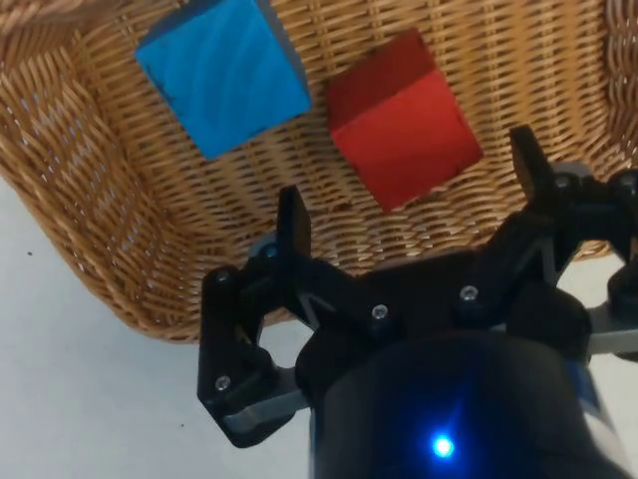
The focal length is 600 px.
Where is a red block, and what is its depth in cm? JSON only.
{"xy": [403, 122], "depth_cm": 24.6}
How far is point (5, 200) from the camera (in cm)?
33.7
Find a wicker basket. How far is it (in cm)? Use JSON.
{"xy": [90, 200], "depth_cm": 28.6}
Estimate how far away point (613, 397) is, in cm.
47.4
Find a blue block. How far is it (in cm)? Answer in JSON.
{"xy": [222, 73], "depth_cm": 23.6}
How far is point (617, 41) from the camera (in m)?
0.28
